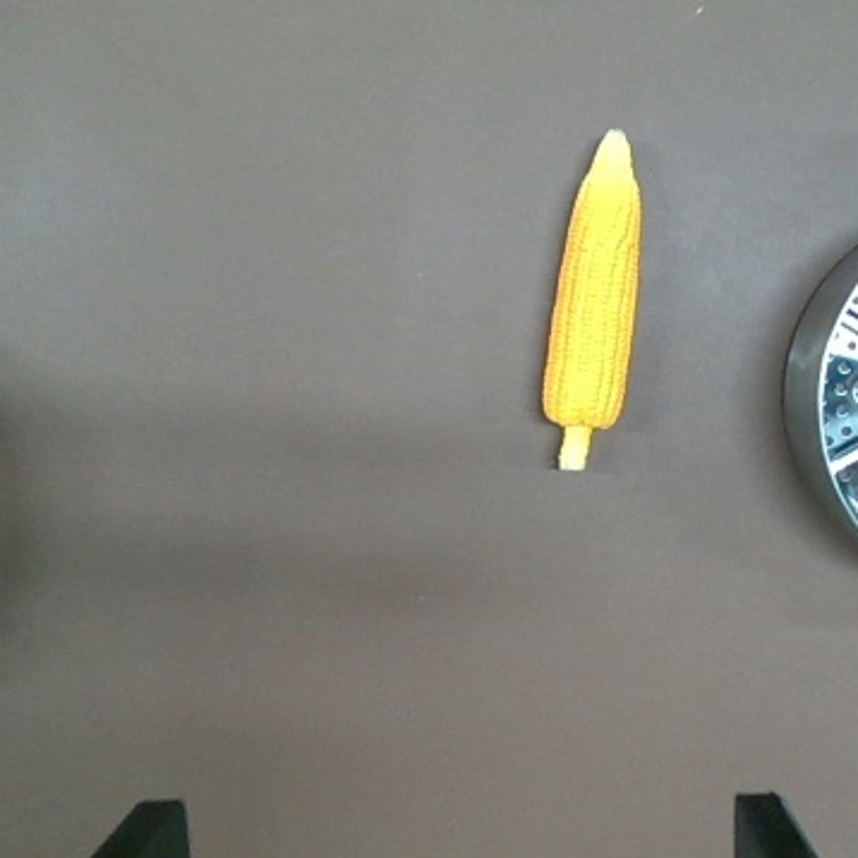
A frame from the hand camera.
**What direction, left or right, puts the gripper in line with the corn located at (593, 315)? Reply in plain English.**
To reach the corn located at (593, 315), the hand has to go right.

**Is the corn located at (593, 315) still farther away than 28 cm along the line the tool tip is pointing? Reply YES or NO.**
YES

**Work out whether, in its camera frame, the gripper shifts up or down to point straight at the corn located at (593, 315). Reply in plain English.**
In my own camera frame, to point at the corn located at (593, 315) I have to go up.

